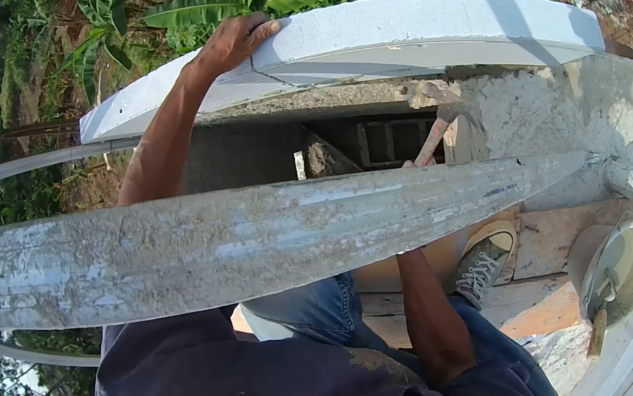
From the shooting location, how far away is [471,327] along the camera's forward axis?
0.36 metres

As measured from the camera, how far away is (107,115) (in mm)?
490

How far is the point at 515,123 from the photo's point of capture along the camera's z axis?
0.47 m

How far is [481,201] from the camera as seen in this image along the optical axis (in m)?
0.12

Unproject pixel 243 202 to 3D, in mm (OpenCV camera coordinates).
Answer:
(-21, 1, 77)

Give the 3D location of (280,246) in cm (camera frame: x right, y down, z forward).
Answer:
(-1.0, 1.4, 7.8)

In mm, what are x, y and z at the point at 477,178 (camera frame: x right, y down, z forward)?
(86, -10, 129)

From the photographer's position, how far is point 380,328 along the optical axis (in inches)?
25.11

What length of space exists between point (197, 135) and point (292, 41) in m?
0.89

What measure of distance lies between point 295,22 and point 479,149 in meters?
0.49

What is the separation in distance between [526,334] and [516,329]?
49mm

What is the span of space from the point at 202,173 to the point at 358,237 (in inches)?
49.85

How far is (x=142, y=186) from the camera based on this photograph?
26.3 cm

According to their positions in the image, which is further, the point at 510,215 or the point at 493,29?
the point at 510,215

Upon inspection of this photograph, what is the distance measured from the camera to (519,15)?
0.24 metres

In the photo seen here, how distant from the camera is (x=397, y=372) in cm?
26.5

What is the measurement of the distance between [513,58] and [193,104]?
0.63 metres

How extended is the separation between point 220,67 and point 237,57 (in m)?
0.03

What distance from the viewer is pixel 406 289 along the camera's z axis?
391 millimetres
